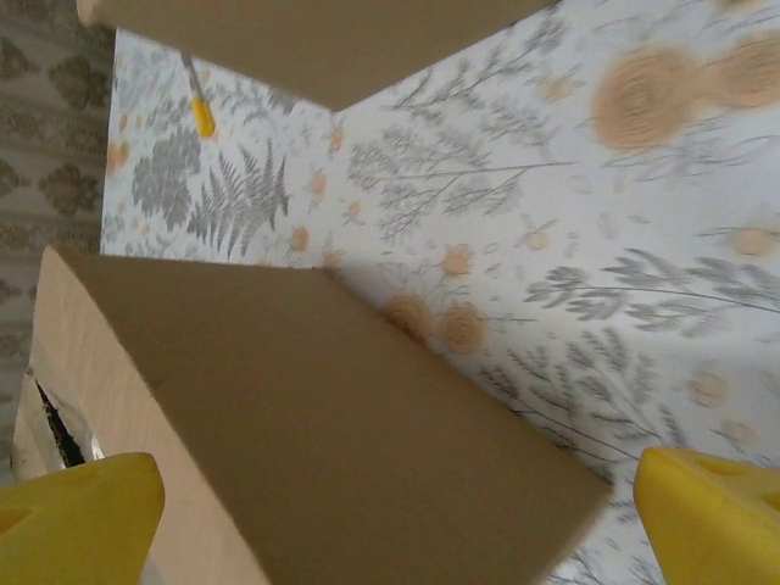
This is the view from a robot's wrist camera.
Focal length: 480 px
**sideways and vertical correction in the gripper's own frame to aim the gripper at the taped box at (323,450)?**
left: 0.024 m, down: 0.044 m

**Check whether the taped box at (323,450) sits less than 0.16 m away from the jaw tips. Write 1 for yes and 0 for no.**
1

